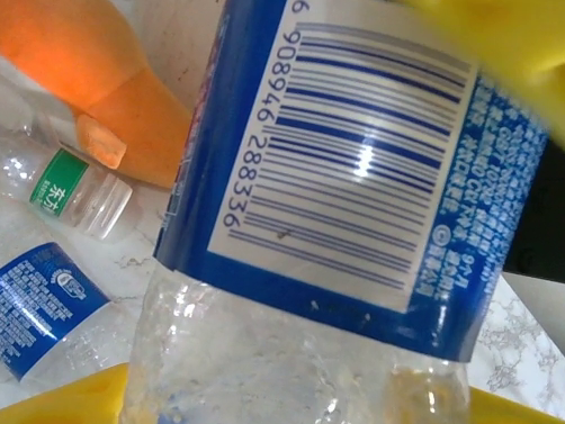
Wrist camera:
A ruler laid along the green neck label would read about 1.4 inches.
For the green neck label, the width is 0.7 inches.
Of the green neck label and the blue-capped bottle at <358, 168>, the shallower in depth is the blue-capped bottle.
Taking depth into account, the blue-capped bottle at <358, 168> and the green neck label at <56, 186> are 9.4 inches apart.
